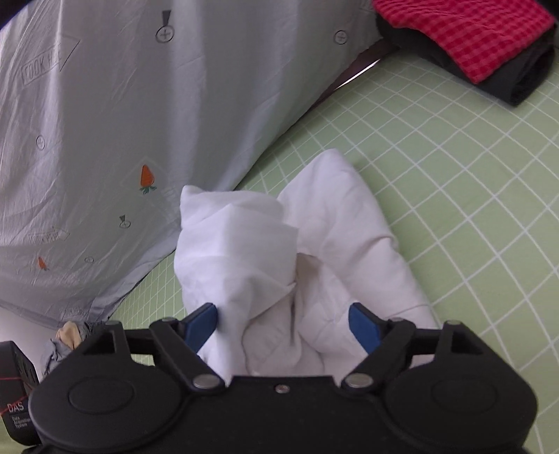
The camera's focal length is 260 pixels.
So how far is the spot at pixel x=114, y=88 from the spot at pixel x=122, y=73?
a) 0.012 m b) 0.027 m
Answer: b
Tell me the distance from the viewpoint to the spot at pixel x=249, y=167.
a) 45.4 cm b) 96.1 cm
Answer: a
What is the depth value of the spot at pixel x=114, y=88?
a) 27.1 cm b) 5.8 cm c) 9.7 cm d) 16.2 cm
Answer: a
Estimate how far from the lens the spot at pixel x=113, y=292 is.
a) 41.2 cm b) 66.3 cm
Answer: b
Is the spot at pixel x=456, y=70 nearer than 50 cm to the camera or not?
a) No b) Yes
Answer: b
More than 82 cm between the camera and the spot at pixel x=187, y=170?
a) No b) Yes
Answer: a
